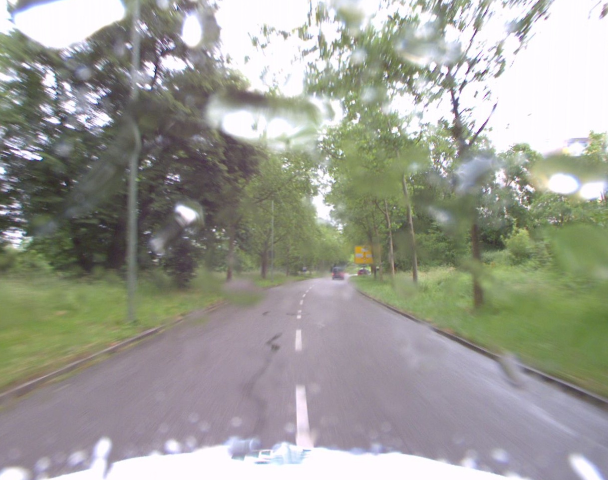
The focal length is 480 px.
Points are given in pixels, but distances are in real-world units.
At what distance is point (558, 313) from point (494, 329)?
2.41m

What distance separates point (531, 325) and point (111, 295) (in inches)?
532

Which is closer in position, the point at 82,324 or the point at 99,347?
the point at 99,347

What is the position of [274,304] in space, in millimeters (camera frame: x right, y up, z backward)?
(-1332, -2638, -19794)

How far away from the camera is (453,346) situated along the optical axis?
9925 mm

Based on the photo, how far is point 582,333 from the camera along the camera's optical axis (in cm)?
923

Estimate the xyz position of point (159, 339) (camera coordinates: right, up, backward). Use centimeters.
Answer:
(-316, -211, -1008)

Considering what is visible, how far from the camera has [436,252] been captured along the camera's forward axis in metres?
38.4

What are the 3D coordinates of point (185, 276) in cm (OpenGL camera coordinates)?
(-727, -215, -2843)

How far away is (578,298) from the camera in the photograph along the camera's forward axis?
44.4 feet

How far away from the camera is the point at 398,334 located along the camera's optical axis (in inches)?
449

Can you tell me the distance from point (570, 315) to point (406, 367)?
6.91 metres

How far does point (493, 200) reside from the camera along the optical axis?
4410 cm

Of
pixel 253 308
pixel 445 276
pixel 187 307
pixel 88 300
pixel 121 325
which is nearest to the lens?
pixel 121 325

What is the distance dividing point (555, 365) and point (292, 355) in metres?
3.94

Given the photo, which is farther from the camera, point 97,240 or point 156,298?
point 97,240

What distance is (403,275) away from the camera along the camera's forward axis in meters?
32.9

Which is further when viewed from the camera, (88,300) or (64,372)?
(88,300)

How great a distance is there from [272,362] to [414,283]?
18.6 meters

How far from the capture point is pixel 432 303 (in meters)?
16.4

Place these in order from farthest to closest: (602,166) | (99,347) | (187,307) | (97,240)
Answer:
(602,166)
(97,240)
(187,307)
(99,347)

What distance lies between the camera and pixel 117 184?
20402 mm

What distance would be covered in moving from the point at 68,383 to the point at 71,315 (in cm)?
637
